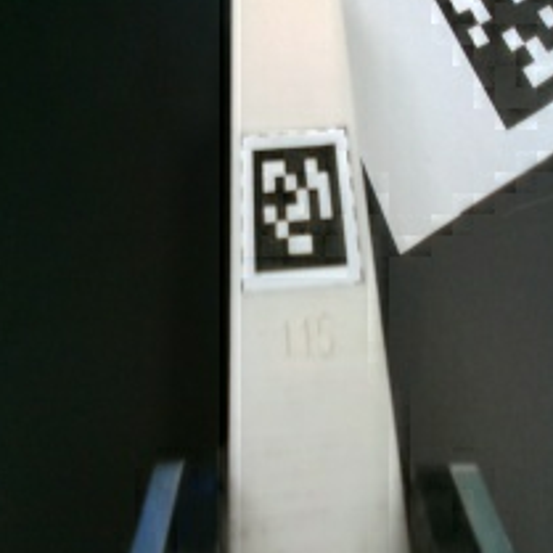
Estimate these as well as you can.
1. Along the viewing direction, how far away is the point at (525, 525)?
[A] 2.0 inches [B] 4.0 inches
[B] 4.0 inches
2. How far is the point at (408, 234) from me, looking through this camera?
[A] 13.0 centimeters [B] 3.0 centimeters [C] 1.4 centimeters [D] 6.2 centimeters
[A] 13.0 centimeters
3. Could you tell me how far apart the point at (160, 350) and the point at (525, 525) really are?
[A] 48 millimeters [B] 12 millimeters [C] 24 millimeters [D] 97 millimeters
[D] 97 millimeters
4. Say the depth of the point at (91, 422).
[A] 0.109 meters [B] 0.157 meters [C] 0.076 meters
[A] 0.109 meters
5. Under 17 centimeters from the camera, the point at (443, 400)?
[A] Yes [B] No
[A] Yes
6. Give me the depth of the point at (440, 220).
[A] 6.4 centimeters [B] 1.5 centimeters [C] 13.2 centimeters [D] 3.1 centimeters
[C] 13.2 centimeters
